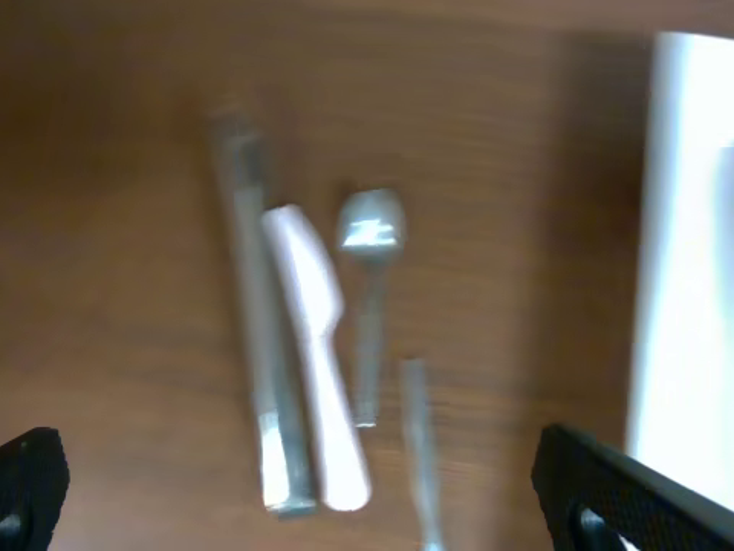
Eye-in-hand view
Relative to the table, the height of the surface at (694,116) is 4.8 cm.
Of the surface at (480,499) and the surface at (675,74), the surface at (480,499) is lower.
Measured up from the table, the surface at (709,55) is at 5.0 cm.
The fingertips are 19.1 cm off the table.
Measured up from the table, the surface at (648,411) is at 4.7 cm.
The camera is 29.1 cm above the table.
